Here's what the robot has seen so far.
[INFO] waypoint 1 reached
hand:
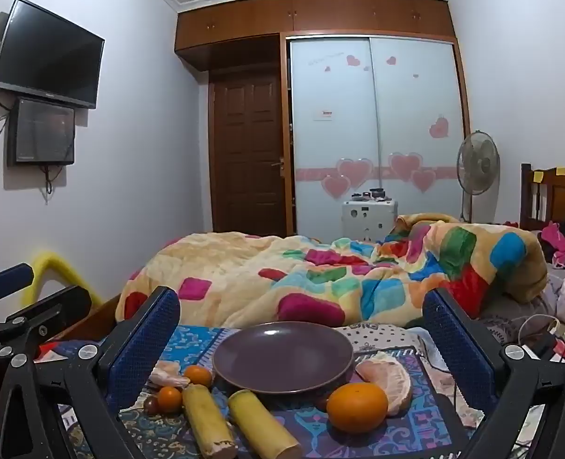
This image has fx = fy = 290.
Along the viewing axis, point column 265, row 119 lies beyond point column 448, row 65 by 3.0 ft.
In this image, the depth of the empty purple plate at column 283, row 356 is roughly 1.3 ft.
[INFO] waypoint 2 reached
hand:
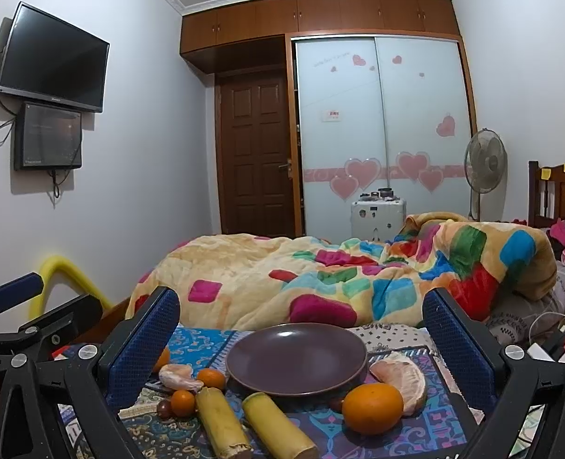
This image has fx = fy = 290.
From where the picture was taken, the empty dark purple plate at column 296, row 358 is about 1.3 ft away.
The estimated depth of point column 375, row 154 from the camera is 7.0 ft.
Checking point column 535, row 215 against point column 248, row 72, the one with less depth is point column 535, row 215.
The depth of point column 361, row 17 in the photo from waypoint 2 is 6.2 ft.
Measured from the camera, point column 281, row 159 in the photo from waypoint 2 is 9.3 ft away.
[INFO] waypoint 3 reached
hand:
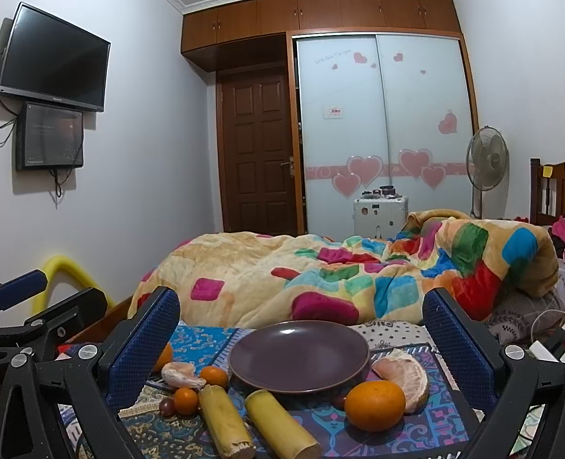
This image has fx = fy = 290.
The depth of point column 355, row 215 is 6.3 ft.
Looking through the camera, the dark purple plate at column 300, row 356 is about 1.3 ft away.
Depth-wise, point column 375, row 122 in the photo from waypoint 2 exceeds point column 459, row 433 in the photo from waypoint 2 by 6.2 ft.
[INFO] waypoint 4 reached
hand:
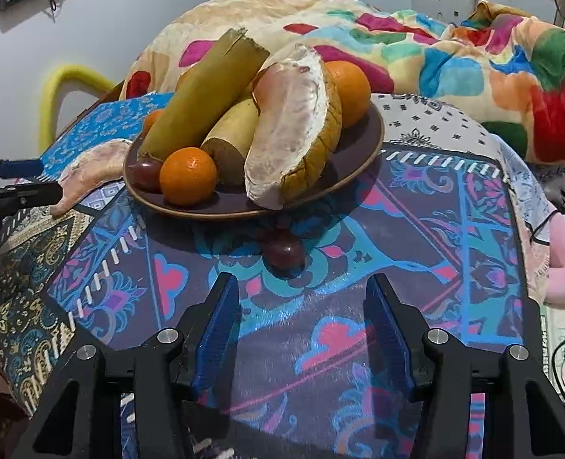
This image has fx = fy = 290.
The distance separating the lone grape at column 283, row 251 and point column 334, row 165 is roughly 0.2 ft.
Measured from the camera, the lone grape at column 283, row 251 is 0.5 ft away.
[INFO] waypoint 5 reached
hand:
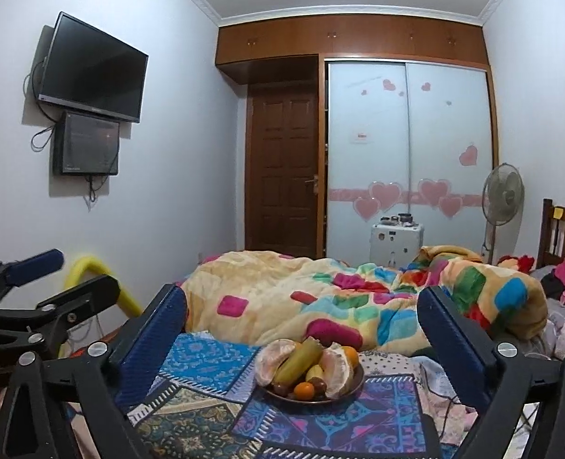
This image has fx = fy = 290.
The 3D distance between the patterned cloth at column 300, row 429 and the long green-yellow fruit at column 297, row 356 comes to 0.4 ft.
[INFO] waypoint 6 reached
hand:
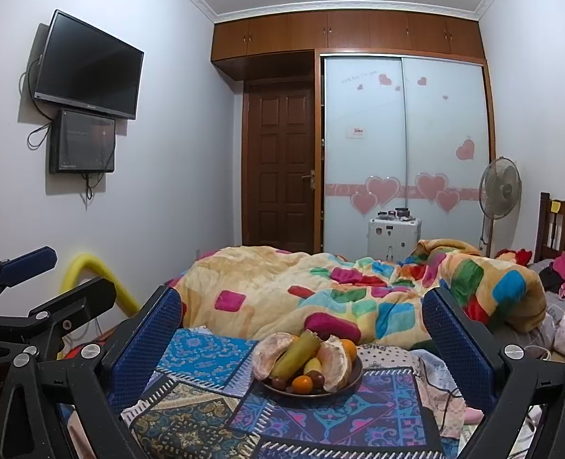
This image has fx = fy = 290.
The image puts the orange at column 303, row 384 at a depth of 1.3 ft.
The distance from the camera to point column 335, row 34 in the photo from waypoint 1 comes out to 6.4 ft.
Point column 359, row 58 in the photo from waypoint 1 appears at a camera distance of 6.6 ft.
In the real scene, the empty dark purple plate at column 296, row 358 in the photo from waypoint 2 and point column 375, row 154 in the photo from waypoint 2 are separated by 6.6 ft, point to point.
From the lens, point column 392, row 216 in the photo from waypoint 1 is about 5.9 ft away.
